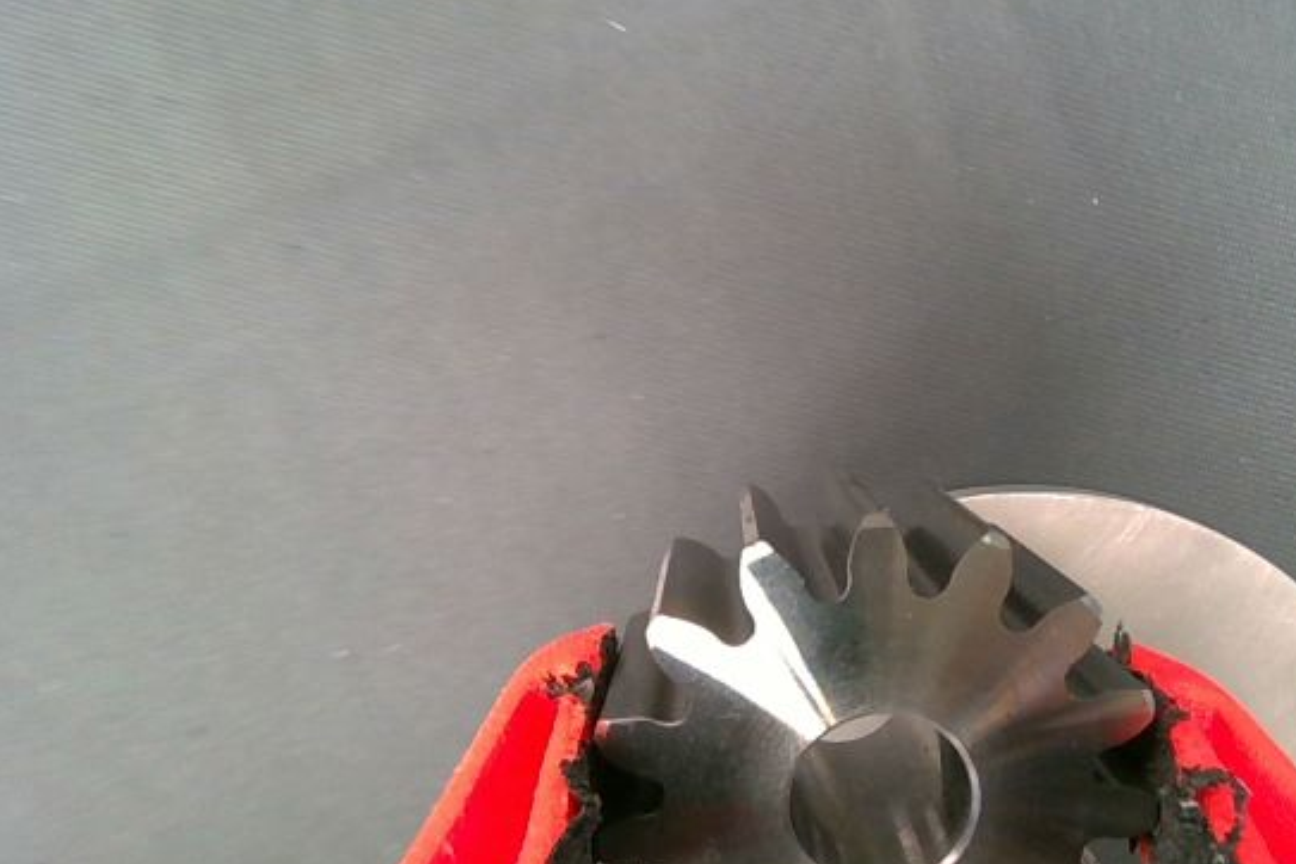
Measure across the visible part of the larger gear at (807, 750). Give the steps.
Real size ≈ 4.1 cm
Endpoints: (602, 750), (1101, 750)
Size in the image = 1101 − 602 = 499 px
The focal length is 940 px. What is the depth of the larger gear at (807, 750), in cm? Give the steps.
Distance = focal length × real size / size in the image = 940 × 4.1 / 499 = 7.7 cm
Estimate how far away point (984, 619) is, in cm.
7.6
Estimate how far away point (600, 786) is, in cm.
7.8
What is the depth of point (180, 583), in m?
0.156
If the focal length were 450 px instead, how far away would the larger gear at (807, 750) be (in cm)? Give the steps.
Distance = focal length × real size / size in the image = 450 × 4.1 / 499 = 3.7 cm
